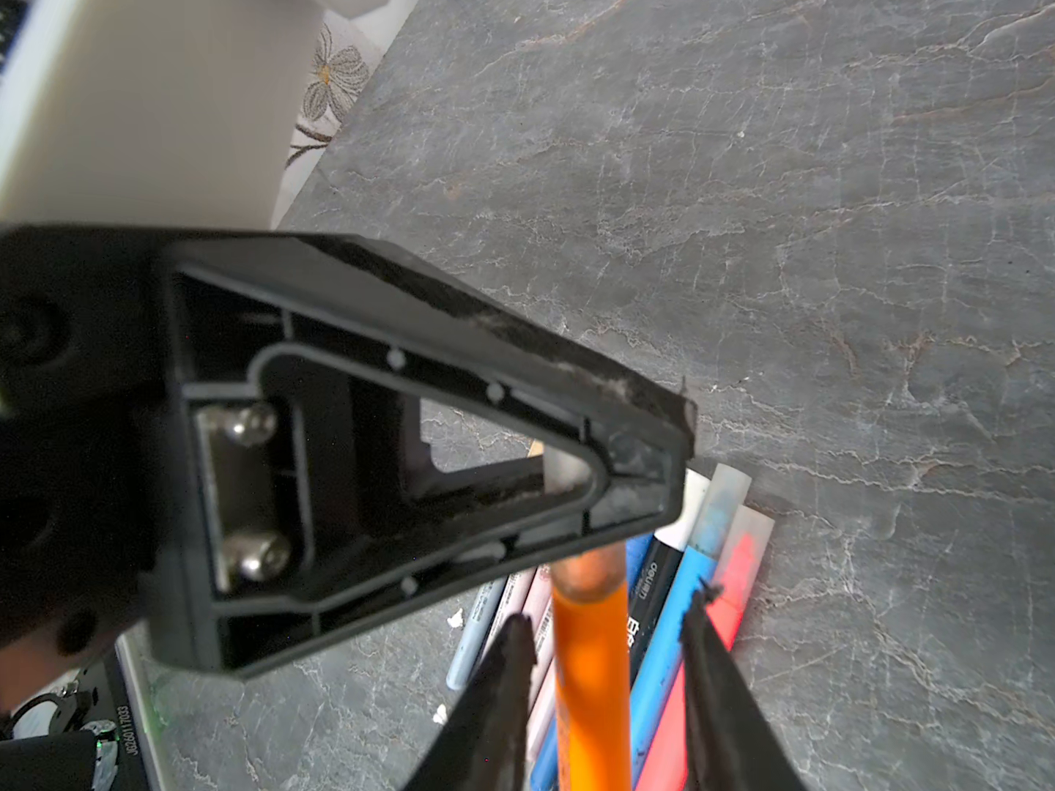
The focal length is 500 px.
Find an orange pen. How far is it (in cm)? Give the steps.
Location: (592, 691)
Edge pixels: (556, 680), (628, 678)
Size in pixels = sqrt((628 - 556)**2 + (680 - 678)**2) = 72 px
Physical size ~ 1.4 cm
Distance = focal length * physical size / size in pixels = 500 * 1.4 / 72 = 9.7 cm
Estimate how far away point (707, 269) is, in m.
0.271
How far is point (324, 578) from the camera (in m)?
0.085
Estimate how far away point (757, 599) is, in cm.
20.2
